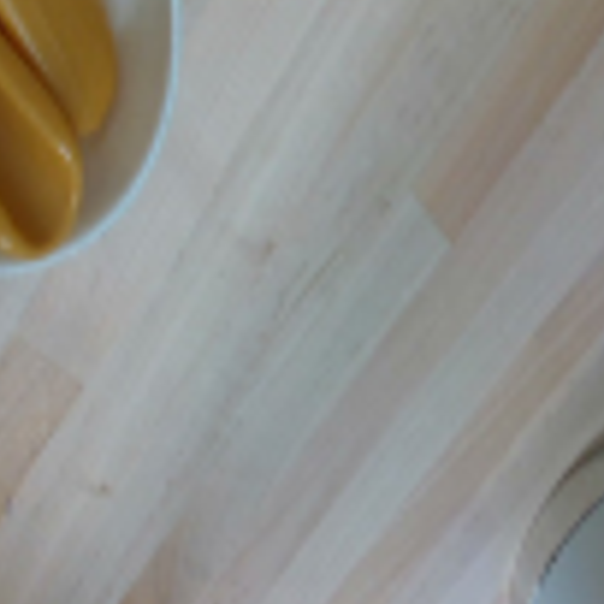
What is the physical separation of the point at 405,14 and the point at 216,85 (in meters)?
0.073

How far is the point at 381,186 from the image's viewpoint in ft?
0.981

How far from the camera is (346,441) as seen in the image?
1.119 ft

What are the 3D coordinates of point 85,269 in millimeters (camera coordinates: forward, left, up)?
(282, 82, 9)

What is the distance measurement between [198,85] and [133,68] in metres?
0.039

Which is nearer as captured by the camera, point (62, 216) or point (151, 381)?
point (62, 216)

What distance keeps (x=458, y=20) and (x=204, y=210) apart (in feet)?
0.364

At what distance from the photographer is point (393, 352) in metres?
0.328

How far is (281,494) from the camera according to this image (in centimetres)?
34.6

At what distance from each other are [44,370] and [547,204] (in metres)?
0.217

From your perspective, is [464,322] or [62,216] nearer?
[62,216]

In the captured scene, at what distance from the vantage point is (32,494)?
318mm

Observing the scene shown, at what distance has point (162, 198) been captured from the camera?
0.279 metres

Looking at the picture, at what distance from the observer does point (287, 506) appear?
0.349 meters

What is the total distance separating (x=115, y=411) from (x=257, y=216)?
8.7cm

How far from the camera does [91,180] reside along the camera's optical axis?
0.229 meters

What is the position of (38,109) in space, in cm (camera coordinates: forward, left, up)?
(21.8, 7.7, 4.2)

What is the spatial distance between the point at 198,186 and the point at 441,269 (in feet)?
0.361

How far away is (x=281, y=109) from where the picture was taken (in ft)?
0.913

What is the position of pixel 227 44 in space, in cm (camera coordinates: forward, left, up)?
(26.6, 2.7, 6.9)

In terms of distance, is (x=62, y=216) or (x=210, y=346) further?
(x=210, y=346)
